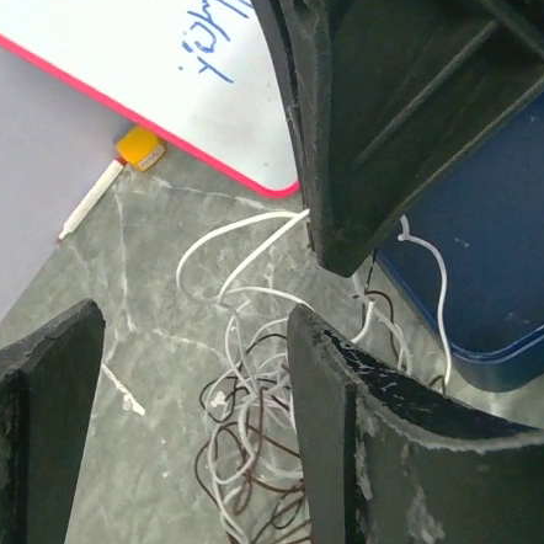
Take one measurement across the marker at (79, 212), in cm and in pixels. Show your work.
Actual size ≈ 10.1 cm
Edges: (59, 240), (118, 163)
Size in the image = √((118 - 59)² + (240 - 163)²) = 97 px
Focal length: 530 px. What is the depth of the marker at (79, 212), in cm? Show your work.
Distance = focal length × actual size / size in the image = 530 × 10.1 / 97 = 55.2 cm
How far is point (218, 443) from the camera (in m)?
0.36
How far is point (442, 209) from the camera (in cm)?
35.4
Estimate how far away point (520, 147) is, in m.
0.35
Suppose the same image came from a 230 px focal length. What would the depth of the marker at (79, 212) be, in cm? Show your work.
Distance = focal length × actual size / size in the image = 230 × 10.1 / 97 = 23.9 cm
